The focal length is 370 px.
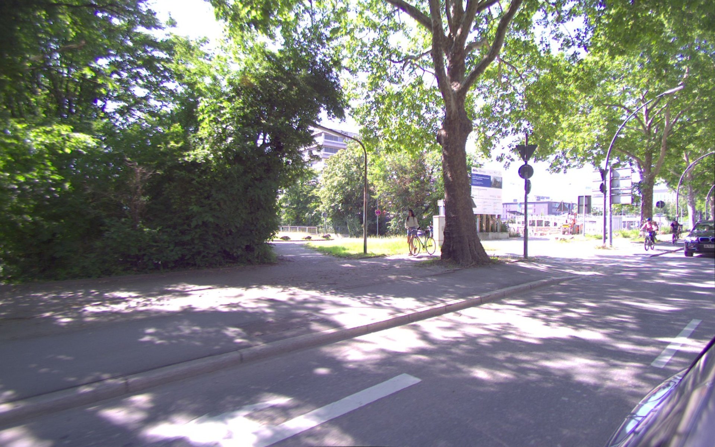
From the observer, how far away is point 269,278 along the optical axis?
8614 mm

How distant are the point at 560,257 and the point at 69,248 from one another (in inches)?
647

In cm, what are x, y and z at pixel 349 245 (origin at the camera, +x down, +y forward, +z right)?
(119, 1767, -16)

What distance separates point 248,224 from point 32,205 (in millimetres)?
4605

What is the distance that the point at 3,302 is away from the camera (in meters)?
6.08

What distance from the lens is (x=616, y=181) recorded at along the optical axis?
22.2 m

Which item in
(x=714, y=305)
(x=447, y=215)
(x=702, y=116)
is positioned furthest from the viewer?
(x=702, y=116)

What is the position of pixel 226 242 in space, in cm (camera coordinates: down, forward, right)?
(60, 1003, -343)

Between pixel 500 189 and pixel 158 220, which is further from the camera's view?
pixel 500 189

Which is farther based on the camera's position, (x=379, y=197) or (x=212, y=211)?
(x=379, y=197)

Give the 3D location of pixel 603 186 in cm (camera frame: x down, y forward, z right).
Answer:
(-183, 2128, 1441)

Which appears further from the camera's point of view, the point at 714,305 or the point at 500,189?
the point at 500,189

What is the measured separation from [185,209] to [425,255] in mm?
7884

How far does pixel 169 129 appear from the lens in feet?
33.5

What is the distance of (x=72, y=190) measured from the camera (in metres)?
9.94

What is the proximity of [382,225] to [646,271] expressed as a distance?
116 ft

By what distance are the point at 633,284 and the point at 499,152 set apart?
11.3 m

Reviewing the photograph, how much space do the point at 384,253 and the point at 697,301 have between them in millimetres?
8687

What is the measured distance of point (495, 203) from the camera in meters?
36.3

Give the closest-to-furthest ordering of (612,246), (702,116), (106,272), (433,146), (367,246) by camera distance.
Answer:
(106,272) < (367,246) < (433,146) < (612,246) < (702,116)

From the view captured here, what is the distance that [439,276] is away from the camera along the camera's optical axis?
9017 mm

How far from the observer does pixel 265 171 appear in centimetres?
1089

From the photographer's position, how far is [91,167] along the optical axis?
9995mm
